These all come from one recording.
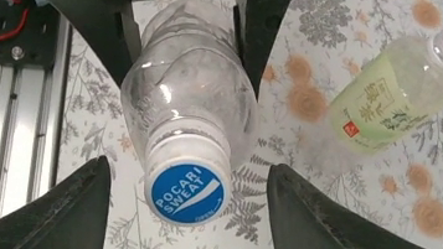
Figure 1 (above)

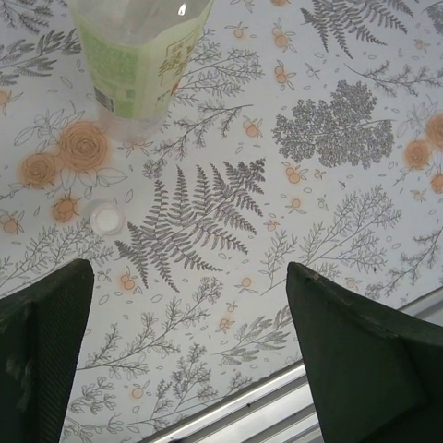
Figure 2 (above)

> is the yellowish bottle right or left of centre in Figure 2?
left
